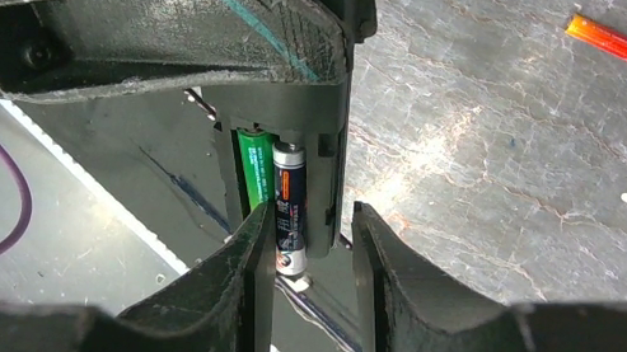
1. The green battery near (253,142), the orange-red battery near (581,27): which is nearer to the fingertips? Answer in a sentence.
Of the orange-red battery near (581,27) and the green battery near (253,142), the fingertips are closer to the green battery.
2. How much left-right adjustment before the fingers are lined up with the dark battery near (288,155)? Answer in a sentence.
The left/right displacement of the dark battery near (288,155) relative to the tool tip is 6 millimeters to the left.
